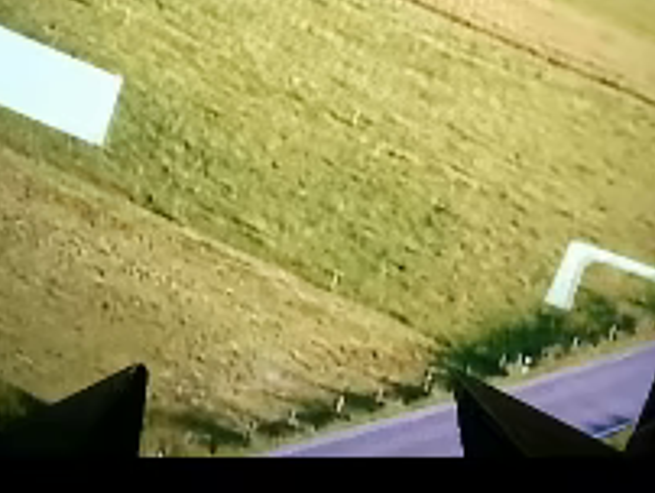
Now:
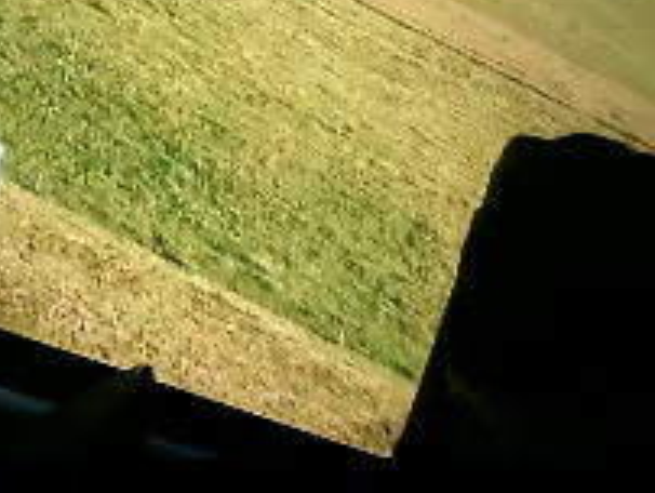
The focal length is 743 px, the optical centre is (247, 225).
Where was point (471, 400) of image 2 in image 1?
on the gripper
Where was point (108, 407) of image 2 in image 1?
on the gripper
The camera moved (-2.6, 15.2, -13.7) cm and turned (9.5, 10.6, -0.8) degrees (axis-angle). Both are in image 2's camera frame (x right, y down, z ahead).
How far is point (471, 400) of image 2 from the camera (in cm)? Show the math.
In image 1: it moves with the camera, so can't triangulate
Depth: about 14.3 cm
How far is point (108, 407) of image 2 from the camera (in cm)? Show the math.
In image 1: it moves with the camera, so can't triangulate
Depth: about 13.7 cm
